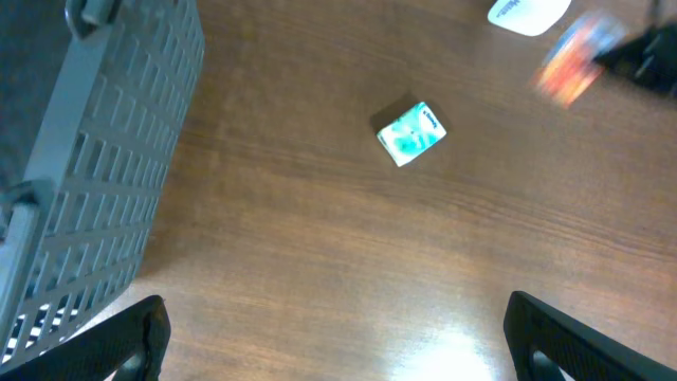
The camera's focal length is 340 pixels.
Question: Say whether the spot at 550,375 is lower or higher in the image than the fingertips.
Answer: lower

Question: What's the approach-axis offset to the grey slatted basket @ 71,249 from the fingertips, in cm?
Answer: 12.3

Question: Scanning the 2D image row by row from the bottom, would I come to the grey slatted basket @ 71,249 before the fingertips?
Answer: no

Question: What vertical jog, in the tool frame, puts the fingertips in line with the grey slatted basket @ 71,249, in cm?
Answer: down: 6.8

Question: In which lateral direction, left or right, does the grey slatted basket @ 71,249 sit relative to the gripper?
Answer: left

